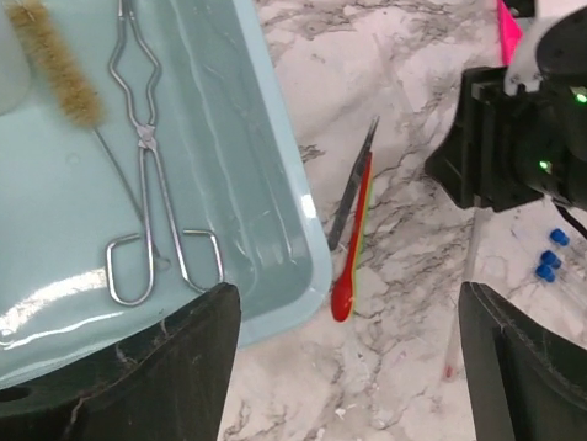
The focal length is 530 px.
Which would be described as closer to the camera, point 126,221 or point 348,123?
point 126,221

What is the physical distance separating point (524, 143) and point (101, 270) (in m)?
0.295

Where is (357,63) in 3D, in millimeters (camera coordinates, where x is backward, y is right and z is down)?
(-471, 58, -139)

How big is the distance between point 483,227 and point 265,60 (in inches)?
11.19

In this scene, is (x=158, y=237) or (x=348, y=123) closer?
(x=158, y=237)

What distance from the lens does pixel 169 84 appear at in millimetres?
418

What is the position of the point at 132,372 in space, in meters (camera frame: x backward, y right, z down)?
(-0.088, -0.025, 0.024)

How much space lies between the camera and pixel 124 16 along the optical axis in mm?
417

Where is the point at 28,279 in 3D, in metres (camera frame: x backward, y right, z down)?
(-0.375, -0.169, 0.038)

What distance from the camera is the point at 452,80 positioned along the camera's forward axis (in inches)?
19.52

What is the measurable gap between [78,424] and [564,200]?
0.307 m

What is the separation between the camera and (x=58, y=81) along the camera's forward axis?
38.3 cm

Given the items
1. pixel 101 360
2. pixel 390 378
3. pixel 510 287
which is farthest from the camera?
pixel 510 287

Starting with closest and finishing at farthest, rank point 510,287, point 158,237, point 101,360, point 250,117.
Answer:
point 101,360 → point 250,117 → point 158,237 → point 510,287

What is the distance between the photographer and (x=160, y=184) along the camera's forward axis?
405 mm

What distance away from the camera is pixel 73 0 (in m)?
0.408

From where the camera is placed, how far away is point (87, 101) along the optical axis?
39.2 centimetres

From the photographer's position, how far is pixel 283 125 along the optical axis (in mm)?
288

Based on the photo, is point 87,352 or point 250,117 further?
point 87,352

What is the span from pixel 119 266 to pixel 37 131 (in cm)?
10.6

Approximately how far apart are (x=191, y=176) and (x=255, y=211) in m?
0.090

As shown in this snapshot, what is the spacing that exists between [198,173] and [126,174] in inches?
1.95

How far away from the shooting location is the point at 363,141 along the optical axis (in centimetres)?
46.0
